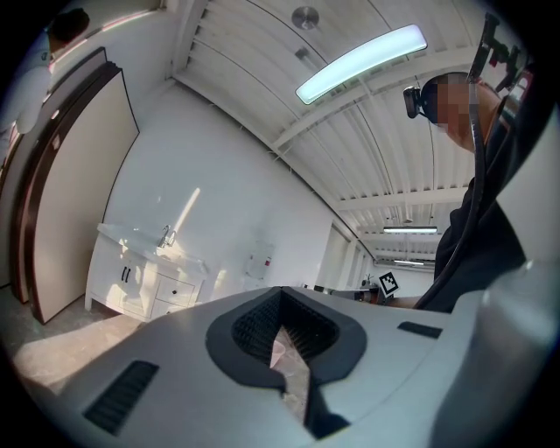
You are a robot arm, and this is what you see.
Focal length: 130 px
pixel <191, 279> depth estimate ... 99 centimetres
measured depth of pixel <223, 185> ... 163 centimetres
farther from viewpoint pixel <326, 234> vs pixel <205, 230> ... pixel <326, 234>
